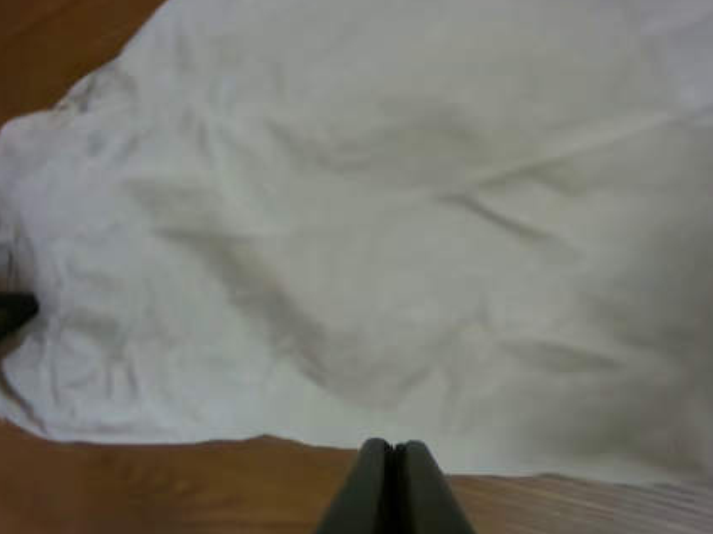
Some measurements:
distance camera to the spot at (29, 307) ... 43.9 cm
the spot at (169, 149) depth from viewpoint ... 36.4 cm
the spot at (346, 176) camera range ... 29.1 cm
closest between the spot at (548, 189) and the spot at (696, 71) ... the spot at (696, 71)
